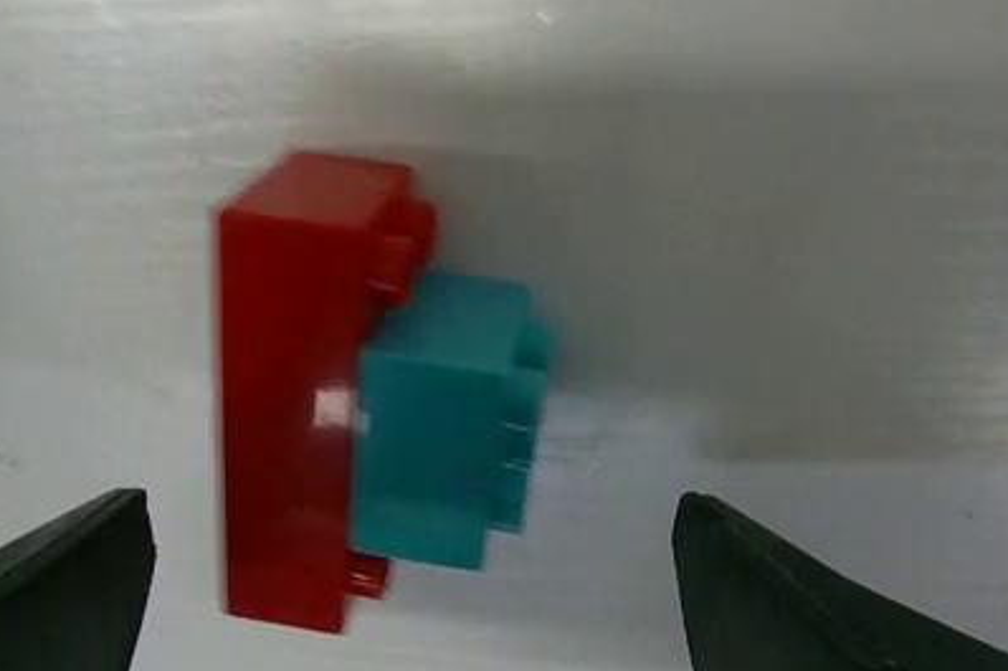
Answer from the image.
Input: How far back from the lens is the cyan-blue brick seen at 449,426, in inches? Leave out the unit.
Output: 5.0
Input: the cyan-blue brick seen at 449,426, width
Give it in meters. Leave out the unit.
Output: 0.023
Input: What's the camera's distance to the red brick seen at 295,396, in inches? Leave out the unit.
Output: 5.1
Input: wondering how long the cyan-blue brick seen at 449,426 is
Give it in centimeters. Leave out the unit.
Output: 4.1
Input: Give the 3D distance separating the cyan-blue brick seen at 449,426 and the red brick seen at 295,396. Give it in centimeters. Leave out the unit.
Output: 2.1
